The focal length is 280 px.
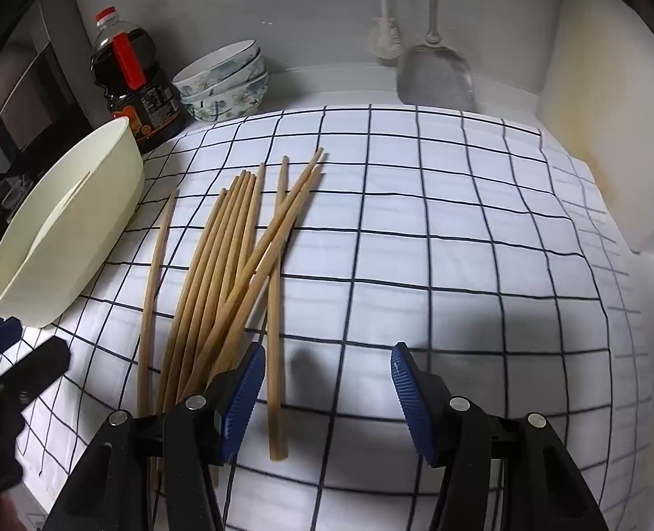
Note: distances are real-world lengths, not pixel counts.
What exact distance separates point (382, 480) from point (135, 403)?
0.16 m

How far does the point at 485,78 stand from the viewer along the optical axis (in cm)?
28.6

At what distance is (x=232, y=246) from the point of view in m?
0.19

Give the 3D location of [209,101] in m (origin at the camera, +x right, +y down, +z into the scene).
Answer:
(-0.136, -0.195, 0.259)

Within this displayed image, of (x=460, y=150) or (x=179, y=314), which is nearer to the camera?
(x=179, y=314)

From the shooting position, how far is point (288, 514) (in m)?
0.09

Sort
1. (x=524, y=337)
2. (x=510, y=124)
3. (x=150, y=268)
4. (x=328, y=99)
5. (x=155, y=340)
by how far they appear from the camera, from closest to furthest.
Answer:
(x=524, y=337), (x=155, y=340), (x=150, y=268), (x=510, y=124), (x=328, y=99)

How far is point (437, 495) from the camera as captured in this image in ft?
0.29

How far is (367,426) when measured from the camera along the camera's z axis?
0.384 feet

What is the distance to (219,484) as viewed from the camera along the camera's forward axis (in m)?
0.10

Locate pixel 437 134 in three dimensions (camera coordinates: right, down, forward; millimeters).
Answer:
(108, -131, 234)

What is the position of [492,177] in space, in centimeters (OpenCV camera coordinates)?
(14.8, -8.2, 20.7)

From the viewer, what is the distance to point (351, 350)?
141 mm

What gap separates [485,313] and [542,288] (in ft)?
0.17

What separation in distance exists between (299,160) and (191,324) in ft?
0.56

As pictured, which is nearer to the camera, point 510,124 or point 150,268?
point 150,268

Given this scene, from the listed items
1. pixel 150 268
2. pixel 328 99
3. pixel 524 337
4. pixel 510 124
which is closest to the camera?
pixel 524 337

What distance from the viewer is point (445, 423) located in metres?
0.07

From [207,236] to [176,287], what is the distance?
46 millimetres

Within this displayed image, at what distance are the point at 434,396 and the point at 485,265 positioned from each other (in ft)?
0.38

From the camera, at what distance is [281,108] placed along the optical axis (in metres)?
0.33

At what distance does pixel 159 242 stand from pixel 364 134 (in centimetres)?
20.8

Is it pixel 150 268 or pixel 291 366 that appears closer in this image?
pixel 291 366
